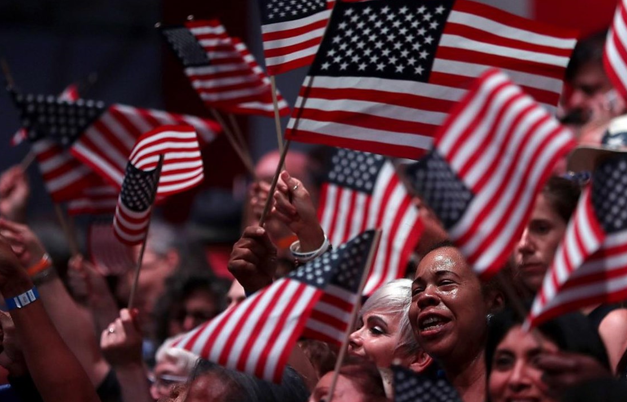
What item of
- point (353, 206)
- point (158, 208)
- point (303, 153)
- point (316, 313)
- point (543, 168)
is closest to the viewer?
point (543, 168)

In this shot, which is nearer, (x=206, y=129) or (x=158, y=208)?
(x=206, y=129)

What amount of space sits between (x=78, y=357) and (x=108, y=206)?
7.65 feet

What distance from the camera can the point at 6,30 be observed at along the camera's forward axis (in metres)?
23.8

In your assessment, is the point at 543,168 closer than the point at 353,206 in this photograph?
Yes

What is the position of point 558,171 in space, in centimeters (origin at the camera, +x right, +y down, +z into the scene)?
(99, -12, 987)

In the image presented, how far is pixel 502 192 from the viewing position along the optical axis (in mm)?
5843

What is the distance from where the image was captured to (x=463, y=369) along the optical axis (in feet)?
26.7

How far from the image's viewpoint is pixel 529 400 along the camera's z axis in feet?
19.1

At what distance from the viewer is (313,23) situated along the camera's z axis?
371 inches

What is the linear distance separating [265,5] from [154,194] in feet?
2.77

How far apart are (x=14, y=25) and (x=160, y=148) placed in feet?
46.5

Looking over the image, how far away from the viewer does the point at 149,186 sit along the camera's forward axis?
9462mm

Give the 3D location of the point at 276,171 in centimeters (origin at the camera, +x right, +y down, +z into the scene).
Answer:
(-12, -9, 782)

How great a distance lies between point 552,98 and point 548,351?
2740mm

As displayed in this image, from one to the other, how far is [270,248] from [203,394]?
1243 millimetres

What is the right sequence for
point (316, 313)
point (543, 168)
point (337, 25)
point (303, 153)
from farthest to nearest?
point (303, 153) → point (337, 25) → point (316, 313) → point (543, 168)

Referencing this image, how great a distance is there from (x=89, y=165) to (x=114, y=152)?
149 millimetres

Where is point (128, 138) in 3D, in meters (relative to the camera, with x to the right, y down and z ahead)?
(-0.92, -0.31, 12.14)

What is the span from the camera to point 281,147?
869 centimetres

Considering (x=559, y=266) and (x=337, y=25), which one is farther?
(x=337, y=25)

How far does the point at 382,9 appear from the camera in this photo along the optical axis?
330 inches

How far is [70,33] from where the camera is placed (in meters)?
24.5
